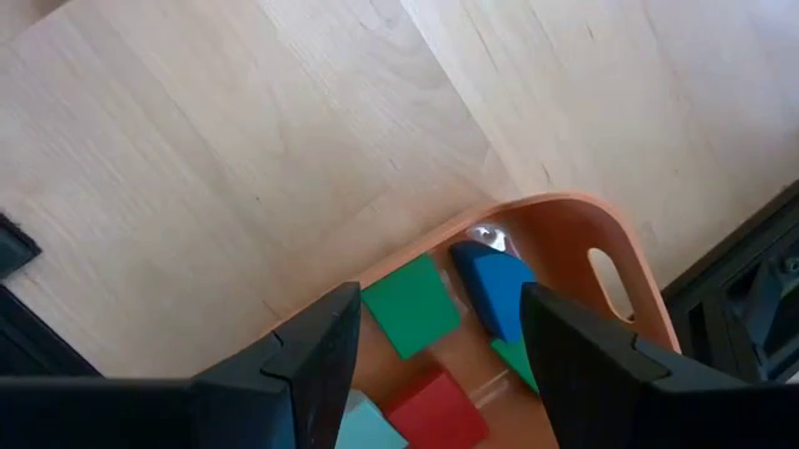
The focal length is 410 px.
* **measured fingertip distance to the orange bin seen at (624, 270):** 7.4 centimetres
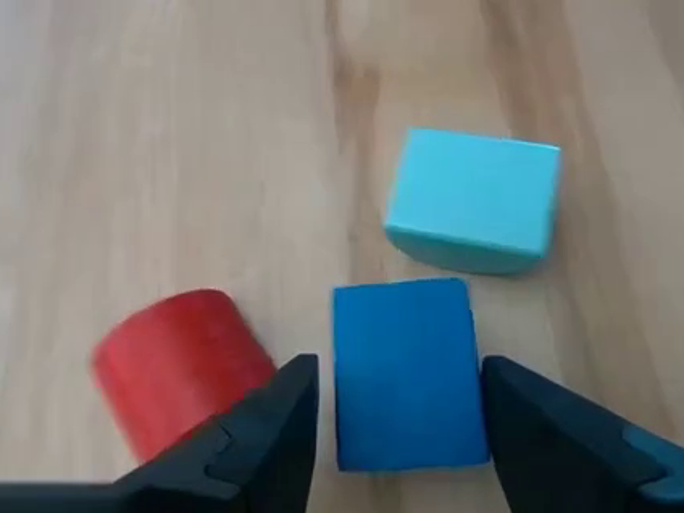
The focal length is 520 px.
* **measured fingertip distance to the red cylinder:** 4.7 centimetres
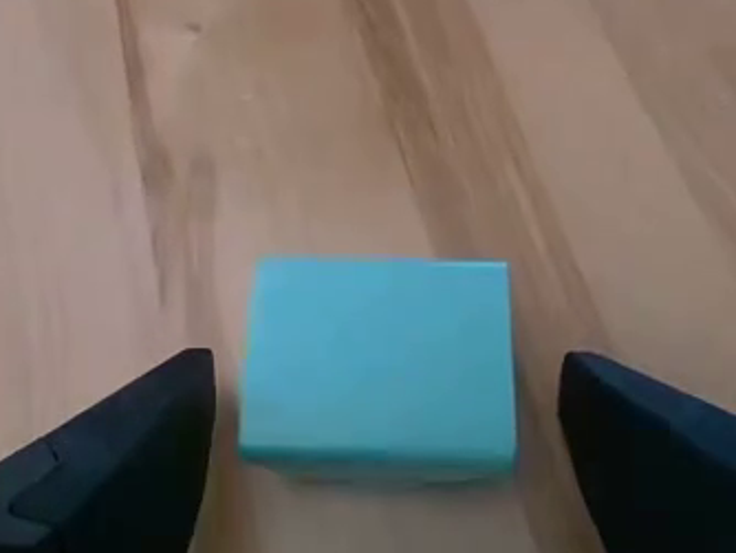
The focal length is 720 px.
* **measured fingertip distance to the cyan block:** 1.5 centimetres
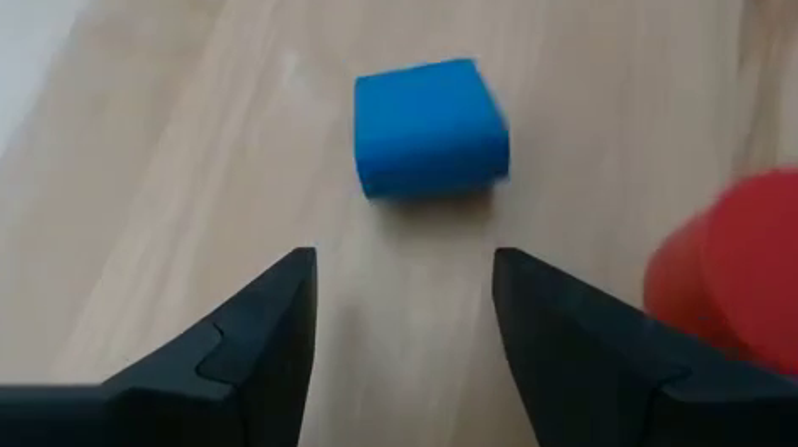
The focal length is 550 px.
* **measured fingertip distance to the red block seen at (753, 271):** 5.9 centimetres
